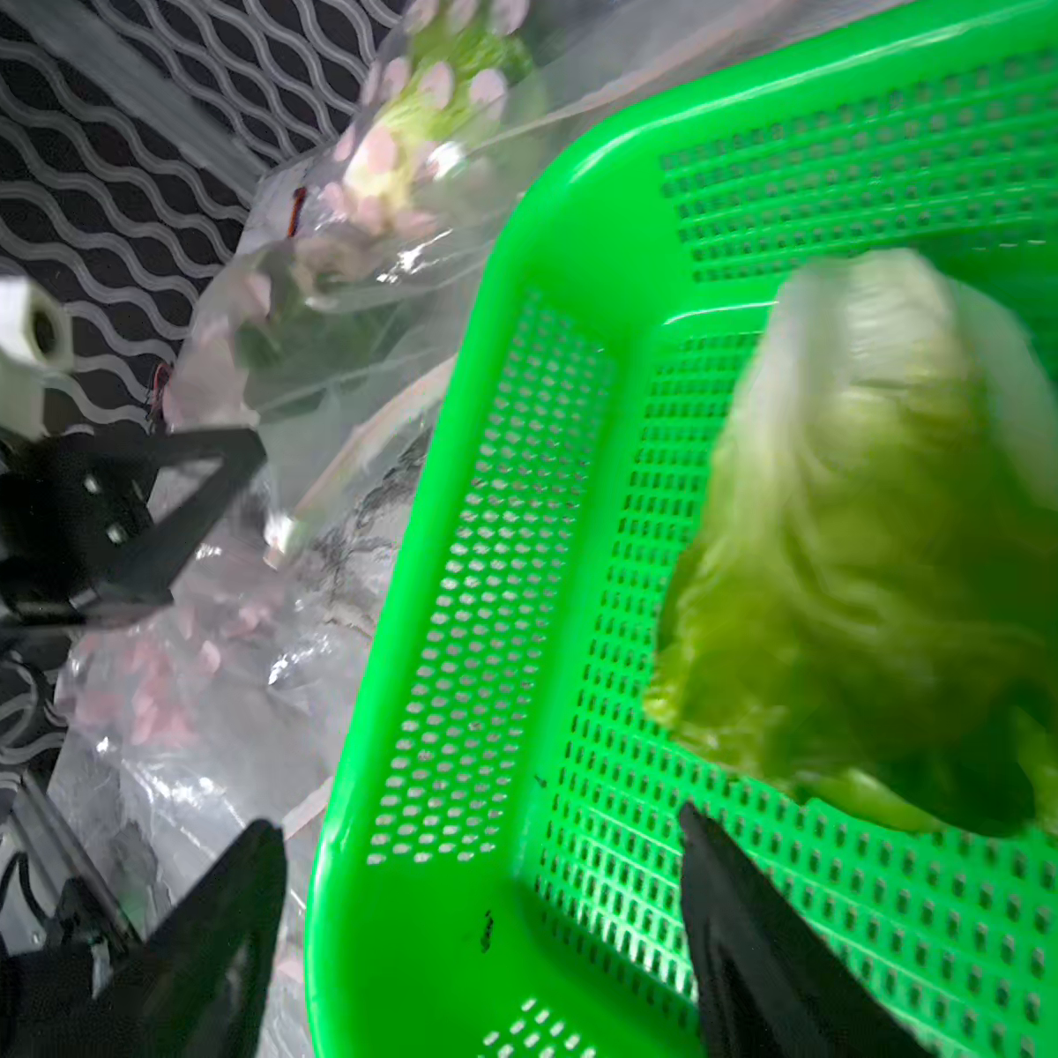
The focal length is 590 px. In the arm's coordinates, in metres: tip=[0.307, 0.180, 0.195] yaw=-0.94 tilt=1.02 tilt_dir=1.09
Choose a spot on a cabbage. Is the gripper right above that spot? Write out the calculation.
Cabbage: pixel (865, 633)
Going straight down, the gripper lands at: (760, 824)
Gap right in the picture ≈ 0.053 m
Gap up in the picture ≈ 0.043 m
Picture right, in the arm's axes = (cos(yaw), sin(yaw)) = (cos(-0.94), sin(-0.94)) = (0.590, -0.808)
Picture up, in the arm's axes = (-sin(yaw), cos(yaw)) = (0.808, 0.590)
Move = gap right × picture right + gap up × picture up = 0.053 × (0.590, -0.808) + 0.043 × (0.808, 0.590) = (0.066, -0.017) m
New position = tip + move = (0.307, 0.180) + (0.066, -0.017) = (0.373, 0.163) m
Distance to move = √(0.066² + (-0.017)²) = 0.068 m
Lined up (within 0.02 m)? 0.068 ≥ 0.02, so no
